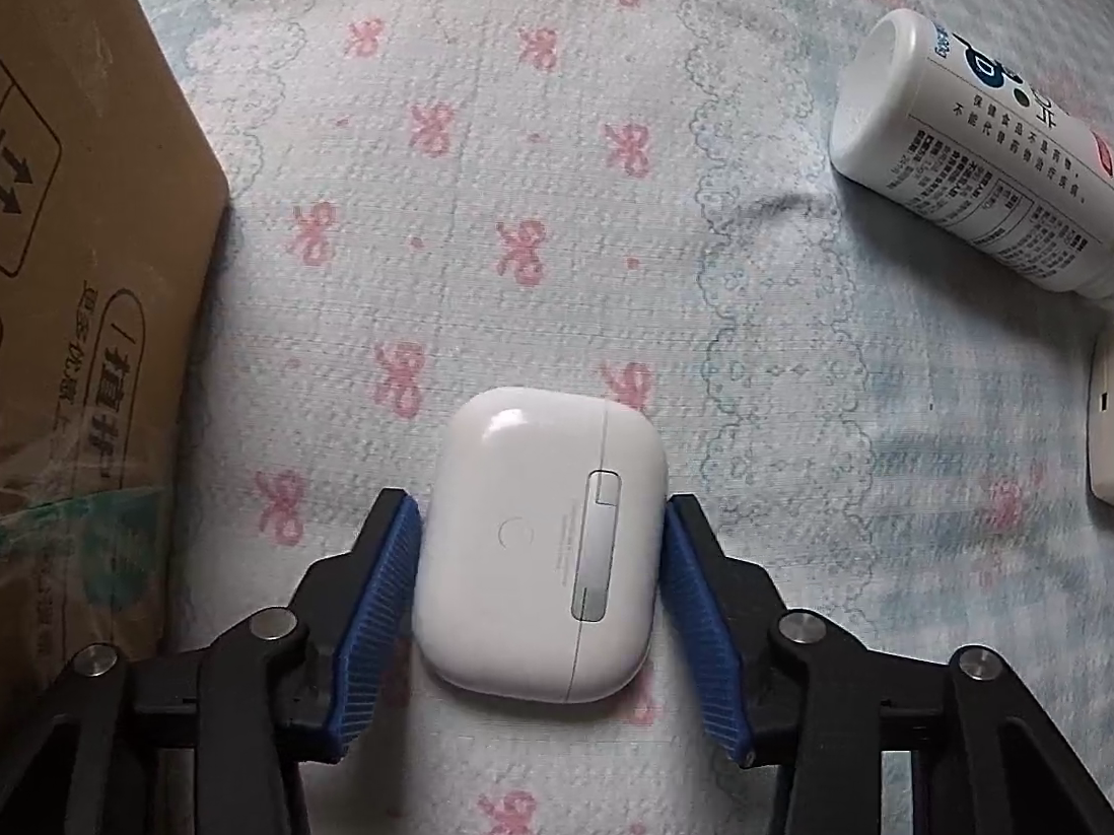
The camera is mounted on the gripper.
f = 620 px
Answer: to be horizontally centred in the photo, the white pill bottle moves left.
For the white pill bottle versus the white earbud case at (541, 547) in the camera frame, the vertical direction is up.
In this photo, the way the white pill bottle must go, left or right, to reach the white earbud case at (541, 547) is left.
